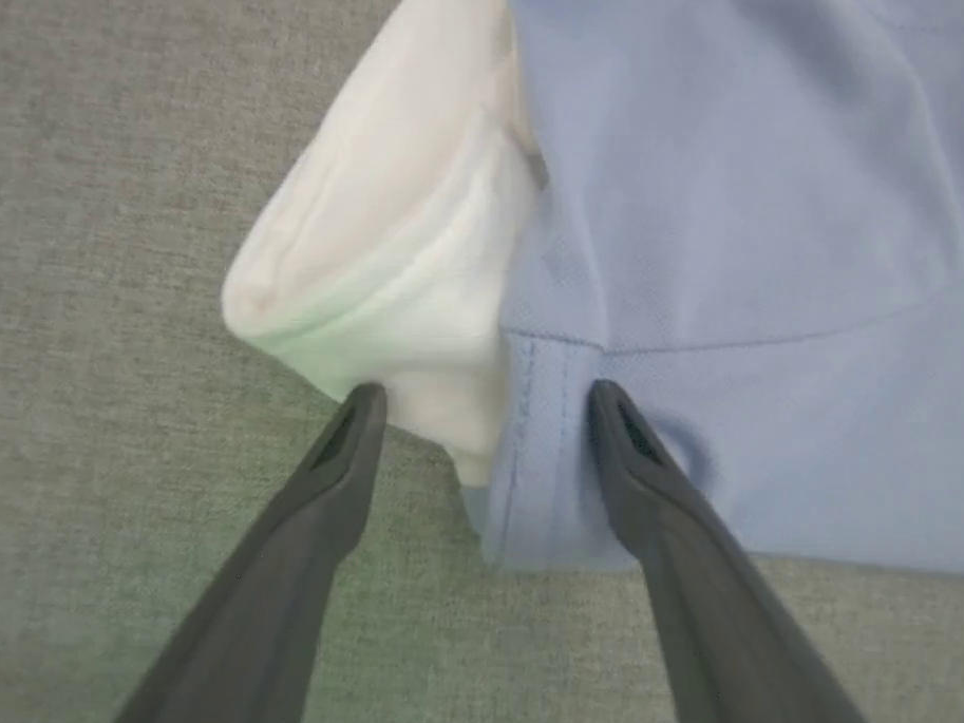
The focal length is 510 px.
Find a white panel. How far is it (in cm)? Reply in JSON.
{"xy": [386, 244], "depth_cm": 9.4}
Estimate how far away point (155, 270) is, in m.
0.105
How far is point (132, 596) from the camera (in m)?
0.098
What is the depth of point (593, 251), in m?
0.109
